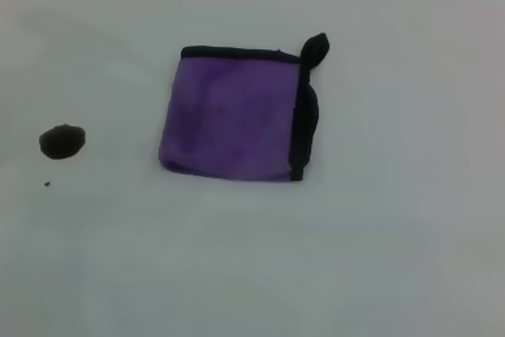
Prompt: In a smallest-to-largest lineup, would putting the purple rag at pixel (x=244, y=115) before the stain at pixel (x=61, y=142) be a mistake?
Response: yes

Prompt: If the arm on the image's left takes whichever of the two is further left, which does it take, the purple rag at pixel (x=244, y=115) or the stain at pixel (x=61, y=142)?
Response: the stain

Prompt: Suppose the stain at pixel (x=61, y=142) gets the label 'larger item' and the purple rag at pixel (x=244, y=115) gets 'smaller item'. Is that labeling mistaken?
Response: yes

Prompt: Would turning the camera to the right make the stain at pixel (x=61, y=142) drift toward the edge of the frame?
Response: yes

